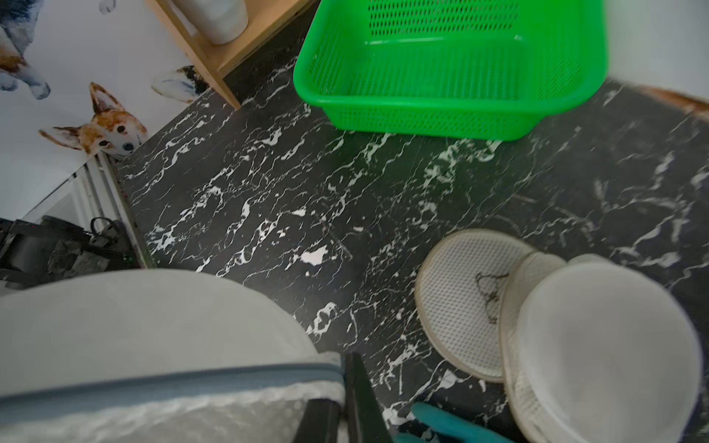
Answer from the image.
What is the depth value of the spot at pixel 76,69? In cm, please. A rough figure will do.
47 centimetres
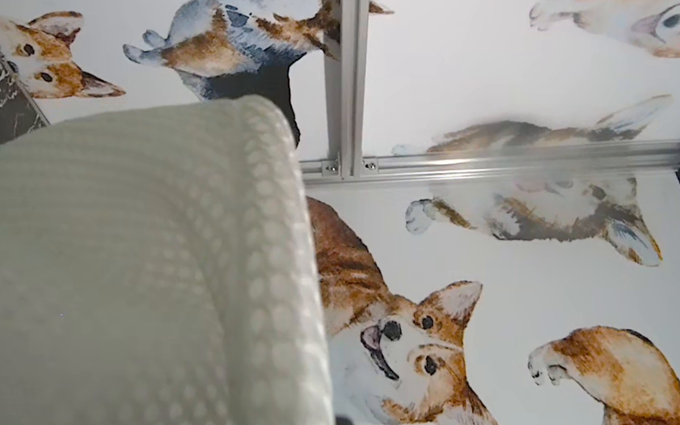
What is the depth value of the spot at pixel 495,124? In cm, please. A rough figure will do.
83 centimetres
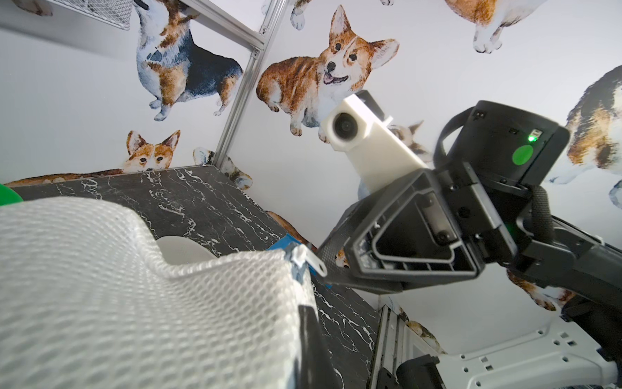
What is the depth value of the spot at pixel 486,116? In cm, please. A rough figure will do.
21 centimetres
